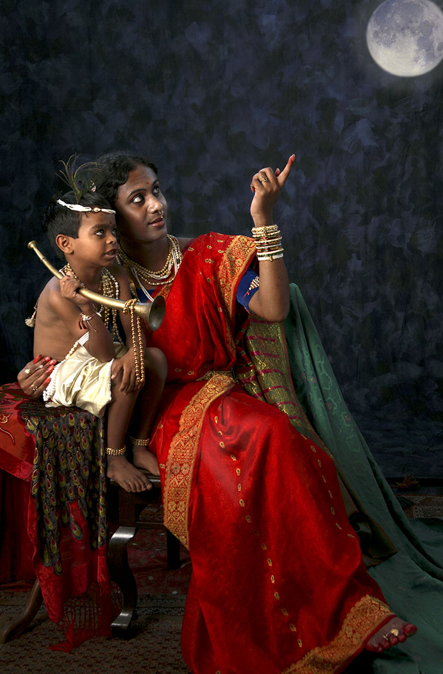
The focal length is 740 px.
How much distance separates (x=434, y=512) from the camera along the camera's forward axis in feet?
9.99

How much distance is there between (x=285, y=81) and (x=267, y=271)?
8.97 ft

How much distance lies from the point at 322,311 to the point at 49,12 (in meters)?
2.43

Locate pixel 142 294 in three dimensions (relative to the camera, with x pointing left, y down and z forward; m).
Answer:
(0.25, -0.14, 2.37)

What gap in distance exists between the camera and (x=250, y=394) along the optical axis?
7.64 ft

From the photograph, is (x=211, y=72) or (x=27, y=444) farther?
(x=211, y=72)

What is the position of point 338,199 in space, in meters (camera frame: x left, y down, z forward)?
(-0.71, -0.83, 4.52)

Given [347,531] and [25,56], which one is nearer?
[347,531]

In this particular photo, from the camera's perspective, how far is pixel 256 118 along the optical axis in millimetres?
4529

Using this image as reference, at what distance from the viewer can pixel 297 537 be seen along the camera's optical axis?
1823 millimetres

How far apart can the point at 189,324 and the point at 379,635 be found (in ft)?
3.44

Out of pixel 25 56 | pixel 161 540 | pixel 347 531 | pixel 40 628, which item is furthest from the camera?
pixel 25 56

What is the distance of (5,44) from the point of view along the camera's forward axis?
14.6ft

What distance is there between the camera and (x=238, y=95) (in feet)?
14.9

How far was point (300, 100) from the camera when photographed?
14.8 ft

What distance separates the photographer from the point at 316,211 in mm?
4545

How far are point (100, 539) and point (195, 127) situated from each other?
3069 mm

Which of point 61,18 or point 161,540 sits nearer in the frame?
point 161,540

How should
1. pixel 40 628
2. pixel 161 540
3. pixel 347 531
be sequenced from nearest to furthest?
pixel 347 531, pixel 40 628, pixel 161 540

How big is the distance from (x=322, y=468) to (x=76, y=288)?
2.72ft

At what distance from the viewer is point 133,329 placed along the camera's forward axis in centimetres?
216

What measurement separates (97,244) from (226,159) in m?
2.59

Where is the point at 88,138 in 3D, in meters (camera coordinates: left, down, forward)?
(0.80, -1.19, 4.49)
